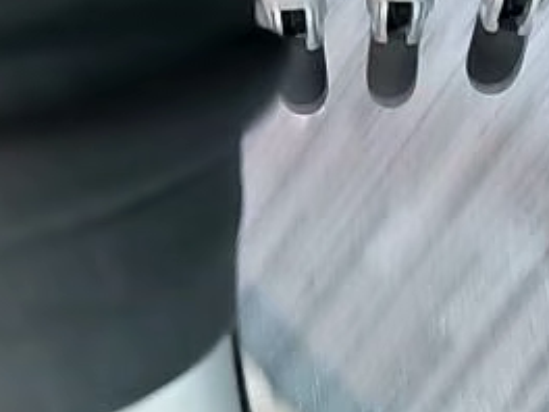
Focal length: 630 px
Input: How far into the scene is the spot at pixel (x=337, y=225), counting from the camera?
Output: 643 mm from the camera.
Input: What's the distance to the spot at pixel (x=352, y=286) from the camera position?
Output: That's 635 mm.
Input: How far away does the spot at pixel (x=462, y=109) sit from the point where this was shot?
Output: It's about 581 mm away.
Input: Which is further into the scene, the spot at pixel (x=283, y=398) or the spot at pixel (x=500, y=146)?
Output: Looks like the spot at pixel (x=283, y=398).
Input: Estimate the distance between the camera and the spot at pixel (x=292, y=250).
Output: I'd estimate 668 mm.
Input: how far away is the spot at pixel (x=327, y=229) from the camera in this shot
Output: About 649 mm from the camera.
